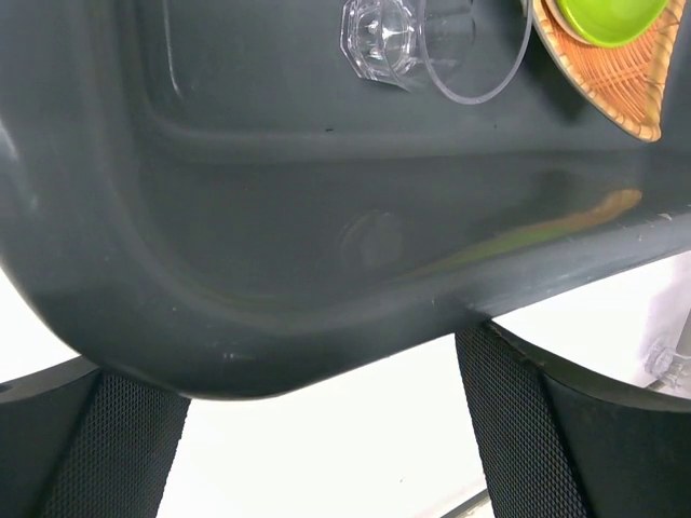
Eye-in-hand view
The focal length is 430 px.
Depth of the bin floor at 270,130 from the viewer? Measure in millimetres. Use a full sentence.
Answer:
Along the camera's viewing axis, the bin floor at 270,130 is 215 millimetres out.
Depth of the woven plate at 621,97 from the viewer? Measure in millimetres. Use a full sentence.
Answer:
Along the camera's viewing axis, the woven plate at 621,97 is 279 millimetres out.
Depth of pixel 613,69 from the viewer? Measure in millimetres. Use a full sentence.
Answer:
Along the camera's viewing axis, pixel 613,69 is 283 millimetres out.
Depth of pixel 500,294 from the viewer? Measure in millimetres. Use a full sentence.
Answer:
Along the camera's viewing axis, pixel 500,294 is 127 millimetres out.
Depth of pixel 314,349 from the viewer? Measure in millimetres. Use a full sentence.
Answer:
Along the camera's viewing axis, pixel 314,349 is 92 millimetres out.
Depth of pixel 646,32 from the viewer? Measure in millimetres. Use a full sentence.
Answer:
Along the camera's viewing axis, pixel 646,32 is 291 millimetres out.
